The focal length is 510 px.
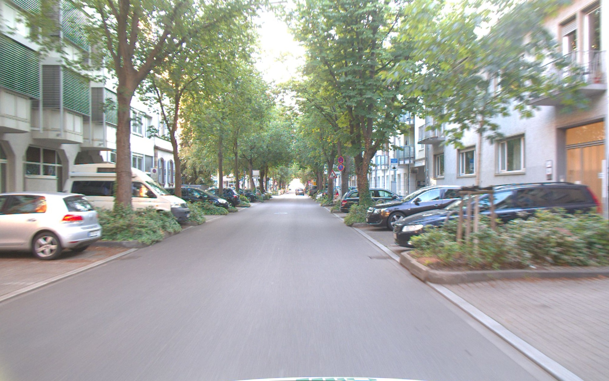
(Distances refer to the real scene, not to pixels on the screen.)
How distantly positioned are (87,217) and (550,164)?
49.3 feet

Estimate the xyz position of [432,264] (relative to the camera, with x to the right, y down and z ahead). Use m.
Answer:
(2.18, 1.30, 9.05)

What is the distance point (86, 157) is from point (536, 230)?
2658cm

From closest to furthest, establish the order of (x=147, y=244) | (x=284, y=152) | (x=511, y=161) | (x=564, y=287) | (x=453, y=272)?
1. (x=564, y=287)
2. (x=453, y=272)
3. (x=147, y=244)
4. (x=511, y=161)
5. (x=284, y=152)

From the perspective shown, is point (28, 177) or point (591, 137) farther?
point (28, 177)

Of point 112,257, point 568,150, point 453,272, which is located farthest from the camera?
point 568,150

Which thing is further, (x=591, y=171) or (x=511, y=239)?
(x=591, y=171)

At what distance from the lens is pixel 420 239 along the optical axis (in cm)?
1036

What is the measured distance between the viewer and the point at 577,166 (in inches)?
666

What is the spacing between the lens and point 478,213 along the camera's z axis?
379 inches

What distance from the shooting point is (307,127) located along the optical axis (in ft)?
133

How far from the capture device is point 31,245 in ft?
36.9

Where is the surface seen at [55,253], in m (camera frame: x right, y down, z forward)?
(-5.74, 1.42, 11.57)

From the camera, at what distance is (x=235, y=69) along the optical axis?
19982 millimetres

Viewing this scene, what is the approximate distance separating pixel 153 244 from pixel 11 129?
7.35m

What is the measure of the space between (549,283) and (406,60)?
4.56 meters

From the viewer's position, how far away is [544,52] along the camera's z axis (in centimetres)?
960

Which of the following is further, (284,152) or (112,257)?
(284,152)

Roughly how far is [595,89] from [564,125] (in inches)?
99.2

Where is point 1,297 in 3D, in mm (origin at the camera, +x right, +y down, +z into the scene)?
(-4678, 1589, 7767)

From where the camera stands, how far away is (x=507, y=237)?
28.3 feet

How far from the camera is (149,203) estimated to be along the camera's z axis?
19.8 meters

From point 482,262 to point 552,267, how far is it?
109cm
